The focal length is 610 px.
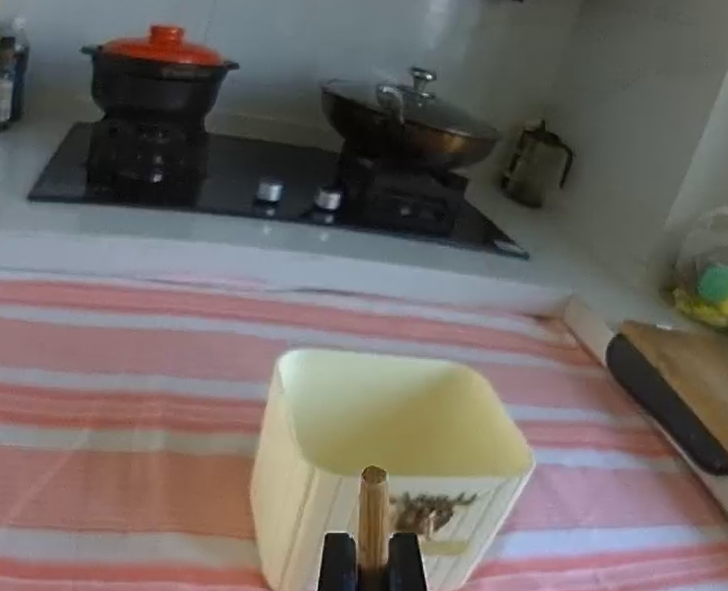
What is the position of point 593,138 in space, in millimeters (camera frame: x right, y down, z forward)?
(478, -344, 1202)

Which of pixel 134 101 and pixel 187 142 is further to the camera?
pixel 187 142

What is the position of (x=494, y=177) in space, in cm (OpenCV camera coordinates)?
(30.2, -28.4, 140.5)

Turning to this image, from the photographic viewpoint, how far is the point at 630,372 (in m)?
0.755

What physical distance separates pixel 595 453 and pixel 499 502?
31.1 cm

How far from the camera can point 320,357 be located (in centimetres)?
42.6

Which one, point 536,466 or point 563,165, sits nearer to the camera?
point 536,466

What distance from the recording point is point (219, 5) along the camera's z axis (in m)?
1.082

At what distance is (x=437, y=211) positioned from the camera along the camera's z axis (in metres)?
1.018

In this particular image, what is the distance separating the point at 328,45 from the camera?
1.185m

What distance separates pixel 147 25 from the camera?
105.6 cm

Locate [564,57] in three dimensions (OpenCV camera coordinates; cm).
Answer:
(45.8, -57.0, 130.5)

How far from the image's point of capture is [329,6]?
1144 millimetres

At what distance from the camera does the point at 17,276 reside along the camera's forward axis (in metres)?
0.625

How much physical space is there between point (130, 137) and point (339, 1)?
1.794ft

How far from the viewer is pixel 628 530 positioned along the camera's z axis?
521 mm

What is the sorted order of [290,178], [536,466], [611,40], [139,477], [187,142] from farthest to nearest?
[611,40] → [290,178] → [187,142] → [536,466] → [139,477]

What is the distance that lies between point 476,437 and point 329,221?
0.485 m

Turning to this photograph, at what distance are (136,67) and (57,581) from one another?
70.1 centimetres

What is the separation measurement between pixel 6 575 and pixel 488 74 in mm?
1299

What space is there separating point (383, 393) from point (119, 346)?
0.926 ft

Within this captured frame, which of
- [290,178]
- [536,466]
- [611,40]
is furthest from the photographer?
[611,40]
